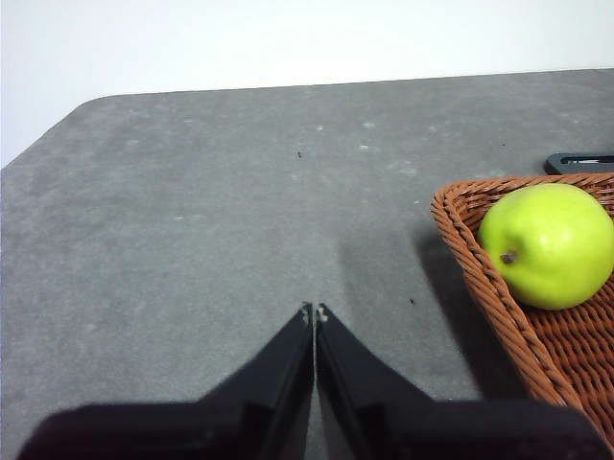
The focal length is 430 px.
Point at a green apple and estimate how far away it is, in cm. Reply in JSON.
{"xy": [547, 235], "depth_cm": 22.9}
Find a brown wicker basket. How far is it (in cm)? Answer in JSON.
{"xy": [559, 350], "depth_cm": 24.1}
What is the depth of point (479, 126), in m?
0.551
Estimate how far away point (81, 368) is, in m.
0.260
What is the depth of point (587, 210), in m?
0.237
